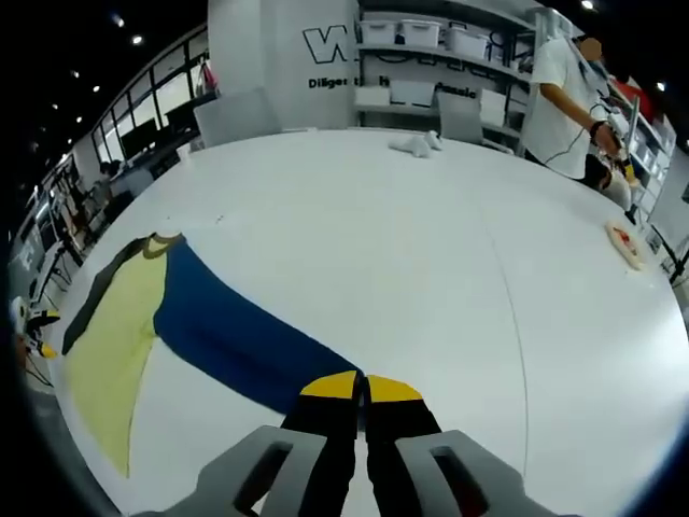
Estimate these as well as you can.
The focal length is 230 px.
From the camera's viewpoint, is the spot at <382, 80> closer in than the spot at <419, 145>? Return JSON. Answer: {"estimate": false}
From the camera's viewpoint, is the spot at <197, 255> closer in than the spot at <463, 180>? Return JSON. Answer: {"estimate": true}
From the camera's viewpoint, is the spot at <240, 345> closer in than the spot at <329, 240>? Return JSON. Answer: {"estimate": true}
